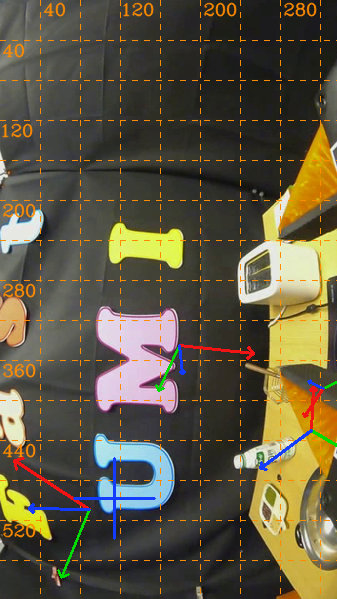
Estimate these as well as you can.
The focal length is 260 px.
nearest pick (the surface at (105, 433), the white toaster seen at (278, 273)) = the white toaster seen at (278, 273)
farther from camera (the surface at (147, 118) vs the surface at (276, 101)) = the surface at (147, 118)
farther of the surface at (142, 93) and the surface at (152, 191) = the surface at (152, 191)
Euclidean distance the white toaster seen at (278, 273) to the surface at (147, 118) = 78.0 cm
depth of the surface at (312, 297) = 49.1 cm
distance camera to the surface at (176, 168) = 98.7 cm
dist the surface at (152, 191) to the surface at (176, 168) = 16.5 cm
